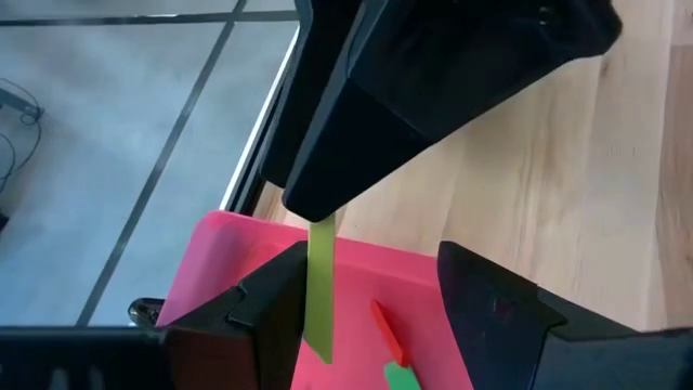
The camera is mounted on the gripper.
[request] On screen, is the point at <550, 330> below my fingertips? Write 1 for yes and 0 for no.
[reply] 1.
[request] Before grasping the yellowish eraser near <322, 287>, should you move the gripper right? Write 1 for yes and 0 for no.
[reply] 0
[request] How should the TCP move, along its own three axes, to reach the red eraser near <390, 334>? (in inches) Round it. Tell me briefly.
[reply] 1 inch to the right, 5 inches down and 4 inches forward.
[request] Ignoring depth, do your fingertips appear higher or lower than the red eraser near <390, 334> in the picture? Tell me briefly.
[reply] In the picture, the fingertips appear higher than the red eraser near <390, 334>.
